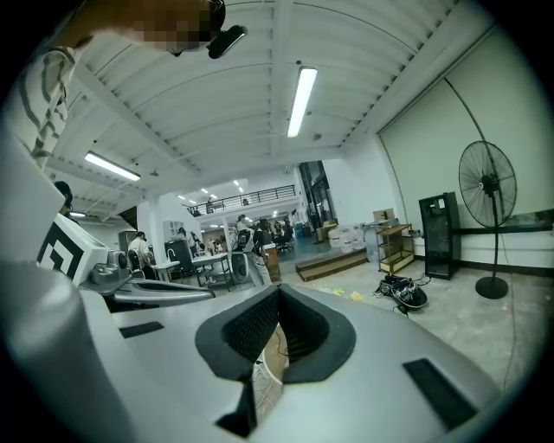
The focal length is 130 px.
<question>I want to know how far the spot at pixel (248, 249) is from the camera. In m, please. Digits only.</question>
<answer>1.85</answer>
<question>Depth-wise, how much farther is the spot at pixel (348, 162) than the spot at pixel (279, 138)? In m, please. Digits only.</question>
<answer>0.80</answer>
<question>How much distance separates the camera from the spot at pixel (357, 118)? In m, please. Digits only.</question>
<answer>2.01</answer>
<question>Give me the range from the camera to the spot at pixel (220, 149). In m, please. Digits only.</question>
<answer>2.31</answer>
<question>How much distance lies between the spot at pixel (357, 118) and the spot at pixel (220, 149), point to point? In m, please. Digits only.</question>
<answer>2.87</answer>
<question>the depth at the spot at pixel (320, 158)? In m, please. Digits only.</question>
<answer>3.11</answer>
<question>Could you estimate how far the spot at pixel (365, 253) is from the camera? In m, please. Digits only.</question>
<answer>2.58</answer>
